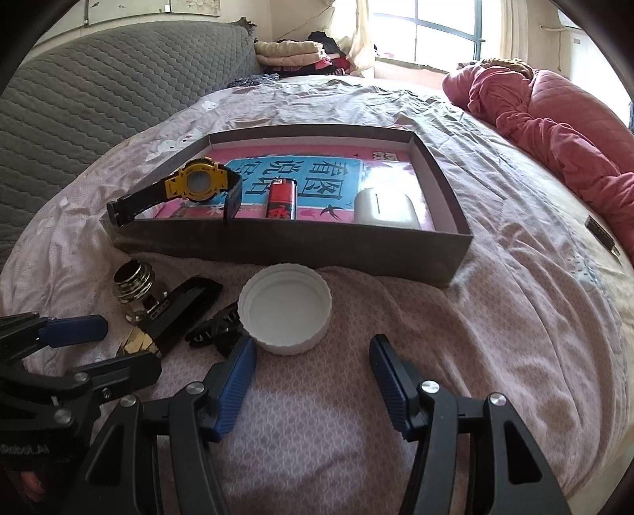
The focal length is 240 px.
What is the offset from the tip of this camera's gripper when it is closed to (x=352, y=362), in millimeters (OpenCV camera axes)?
(18, 7, -12)

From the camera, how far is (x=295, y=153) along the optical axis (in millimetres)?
277

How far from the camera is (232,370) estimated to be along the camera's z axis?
8.7 centimetres

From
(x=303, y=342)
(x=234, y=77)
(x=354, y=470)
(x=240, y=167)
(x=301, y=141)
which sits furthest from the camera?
(x=234, y=77)

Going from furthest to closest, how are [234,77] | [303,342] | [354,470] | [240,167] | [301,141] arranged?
[234,77], [301,141], [240,167], [303,342], [354,470]

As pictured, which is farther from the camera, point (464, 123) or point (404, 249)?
point (464, 123)

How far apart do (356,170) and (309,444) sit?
0.242m

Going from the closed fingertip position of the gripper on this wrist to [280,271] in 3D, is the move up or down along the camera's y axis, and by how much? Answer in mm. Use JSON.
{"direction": "up", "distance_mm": 40}

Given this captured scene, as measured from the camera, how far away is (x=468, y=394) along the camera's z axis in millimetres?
86

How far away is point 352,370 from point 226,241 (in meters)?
0.108

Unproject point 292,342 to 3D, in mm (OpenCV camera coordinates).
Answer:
(-11, 31, 113)

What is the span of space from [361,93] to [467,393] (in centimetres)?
79.4

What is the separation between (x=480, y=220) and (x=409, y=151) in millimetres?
140

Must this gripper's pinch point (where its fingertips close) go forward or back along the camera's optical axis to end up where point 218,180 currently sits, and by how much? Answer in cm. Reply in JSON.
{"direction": "forward", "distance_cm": 6.4}

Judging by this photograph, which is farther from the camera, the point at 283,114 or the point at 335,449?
the point at 283,114

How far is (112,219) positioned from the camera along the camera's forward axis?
0.134 metres

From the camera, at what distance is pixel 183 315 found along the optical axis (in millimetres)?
129

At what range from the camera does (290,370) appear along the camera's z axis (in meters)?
0.116

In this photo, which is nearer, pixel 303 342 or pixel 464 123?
pixel 303 342

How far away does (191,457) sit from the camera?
0.043m

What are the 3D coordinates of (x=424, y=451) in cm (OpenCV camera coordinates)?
(2.9, 4.6, 4.7)

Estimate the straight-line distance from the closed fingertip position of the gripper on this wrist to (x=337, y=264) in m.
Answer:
0.049

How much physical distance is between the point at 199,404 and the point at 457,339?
0.400 feet

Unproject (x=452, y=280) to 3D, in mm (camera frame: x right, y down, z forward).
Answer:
(88, 2, 139)

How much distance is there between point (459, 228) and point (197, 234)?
0.170 m

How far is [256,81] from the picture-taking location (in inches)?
41.92

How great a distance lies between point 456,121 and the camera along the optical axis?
433 mm
